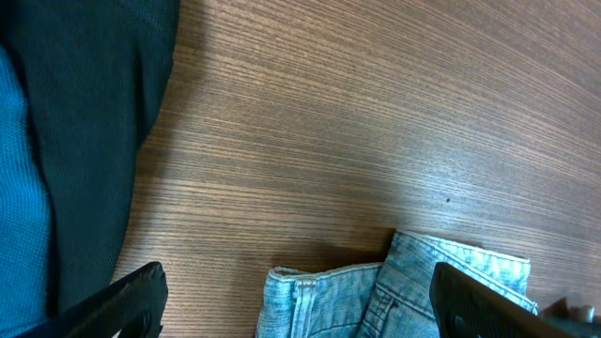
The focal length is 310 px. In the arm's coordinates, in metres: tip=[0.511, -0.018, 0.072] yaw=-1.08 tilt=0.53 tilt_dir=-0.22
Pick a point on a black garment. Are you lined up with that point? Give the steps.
Black garment: at (90, 47)
Going straight down, the gripper lands at: (247, 219)
Offset right in the image ≈ -0.067 m
Offset up in the image ≈ 0.079 m
Image right, in the arm's axes = (cos(yaw), sin(yaw)) = (cos(-1.08), sin(-1.08)) = (0.471, -0.882)
Image up, in the arm's axes = (-sin(yaw), cos(yaw)) = (0.882, 0.471)
Move = offset right × image right + offset up × image up = -0.067 × (0.471, -0.882) + 0.079 × (0.882, 0.471) = (0.038, 0.096) m
Target = tip + move = (0.511, -0.018) + (0.038, 0.096) = (0.549, 0.078) m
Distance to move = √(0.038² + 0.096²) = 0.103 m
Lined up (within 0.02 m)? 0.103 ≥ 0.02, so no
